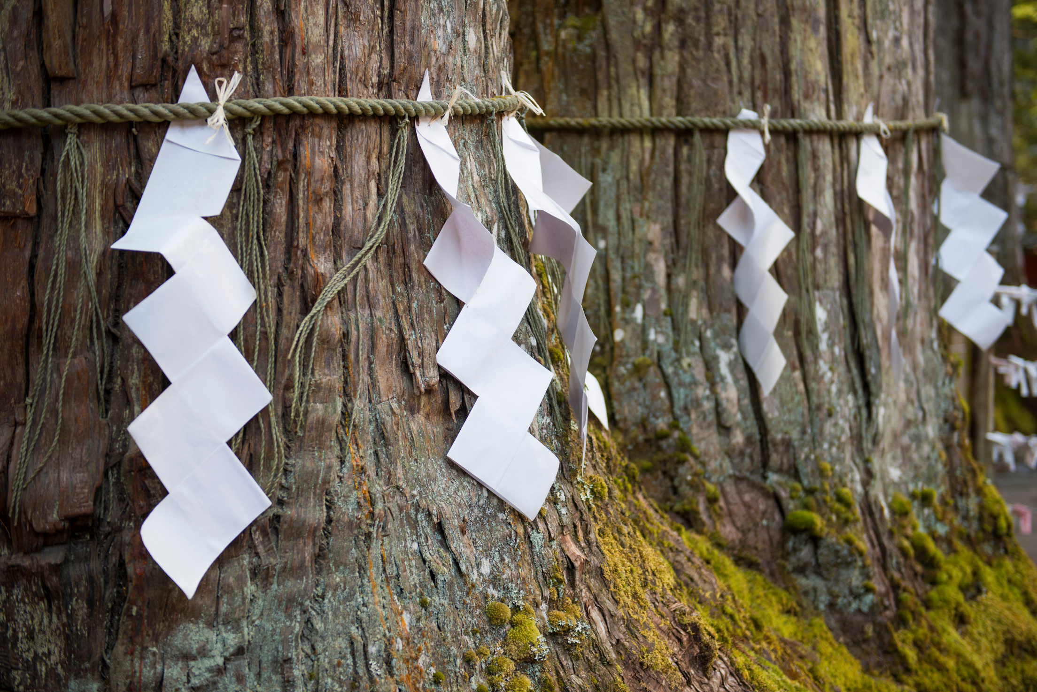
Prompt: Work out how long the white paper streamer at x=195, y=352 is.
Response: About 40.0cm.

